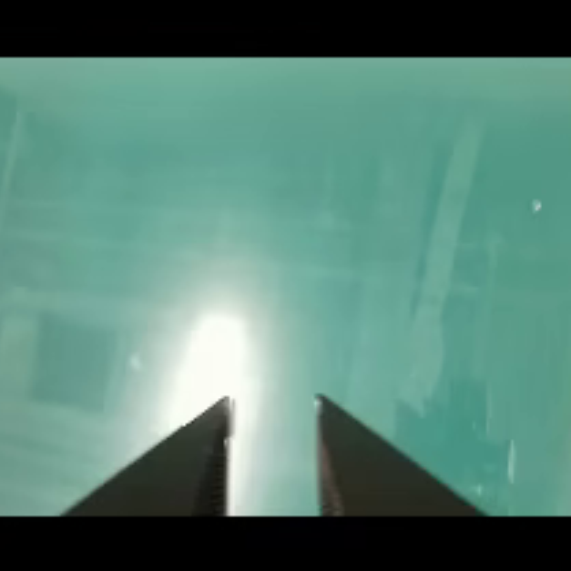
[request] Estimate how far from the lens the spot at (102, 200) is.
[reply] Depth: 43.4 cm.
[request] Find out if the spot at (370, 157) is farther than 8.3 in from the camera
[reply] yes
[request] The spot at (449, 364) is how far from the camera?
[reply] 36.7 cm, roughly.
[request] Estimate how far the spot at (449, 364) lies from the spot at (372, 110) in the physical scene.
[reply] That's roughly 16.2 cm.
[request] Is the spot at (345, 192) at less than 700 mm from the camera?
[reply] yes
